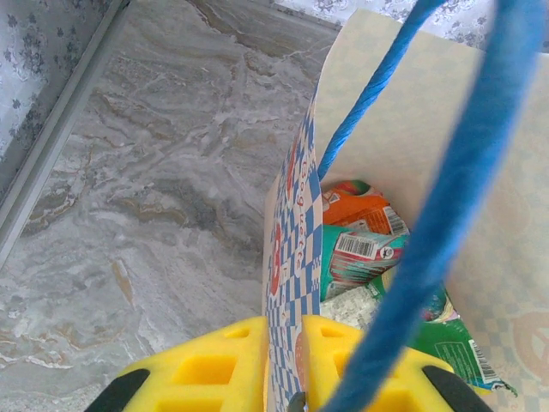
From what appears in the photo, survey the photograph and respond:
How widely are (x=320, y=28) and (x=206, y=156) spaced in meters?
0.300

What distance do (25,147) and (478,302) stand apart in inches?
21.15

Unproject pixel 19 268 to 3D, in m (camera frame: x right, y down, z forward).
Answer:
(-0.264, 0.063, 0.338)

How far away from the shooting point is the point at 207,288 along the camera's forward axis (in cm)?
37.0

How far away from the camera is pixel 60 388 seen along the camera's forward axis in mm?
312

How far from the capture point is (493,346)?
29.6 centimetres

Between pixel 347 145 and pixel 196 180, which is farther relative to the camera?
pixel 196 180

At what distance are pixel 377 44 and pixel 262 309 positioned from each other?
0.930 ft

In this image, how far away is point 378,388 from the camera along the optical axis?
56mm

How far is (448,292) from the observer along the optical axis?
13.23 inches

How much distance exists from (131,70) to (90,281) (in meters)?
0.273

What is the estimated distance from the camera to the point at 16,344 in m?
0.316

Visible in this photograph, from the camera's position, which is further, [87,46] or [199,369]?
[87,46]

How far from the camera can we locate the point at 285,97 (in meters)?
0.480

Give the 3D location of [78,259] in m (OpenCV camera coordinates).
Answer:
(-0.211, 0.056, 0.352)

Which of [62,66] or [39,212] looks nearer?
[39,212]

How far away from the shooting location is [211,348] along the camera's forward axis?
0.232 feet

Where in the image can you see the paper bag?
(292,206)
